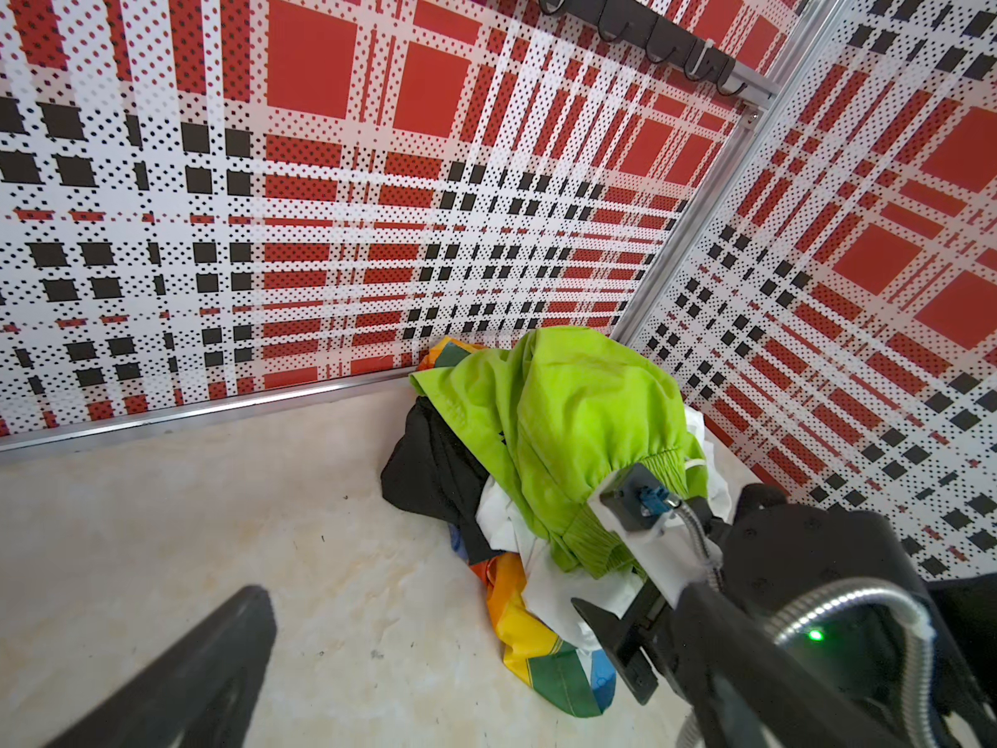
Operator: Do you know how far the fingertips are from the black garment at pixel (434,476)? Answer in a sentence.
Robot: From the end effector fingertips to the black garment at pixel (434,476) it is 35.3 cm.
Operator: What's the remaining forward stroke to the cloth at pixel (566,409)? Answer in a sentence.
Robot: In the gripper's forward direction, the gap from the tips to the cloth at pixel (566,409) measures 29.3 cm.
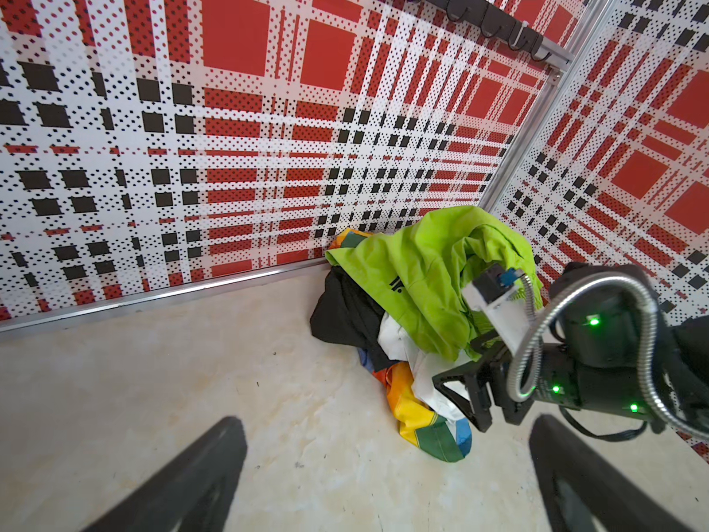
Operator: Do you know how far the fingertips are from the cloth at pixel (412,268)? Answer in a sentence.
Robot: From the end effector fingertips to the cloth at pixel (412,268) it is 39.8 cm.
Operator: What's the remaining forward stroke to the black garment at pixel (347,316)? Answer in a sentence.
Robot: In the gripper's forward direction, the gap from the tips to the black garment at pixel (347,316) measures 31.5 cm.
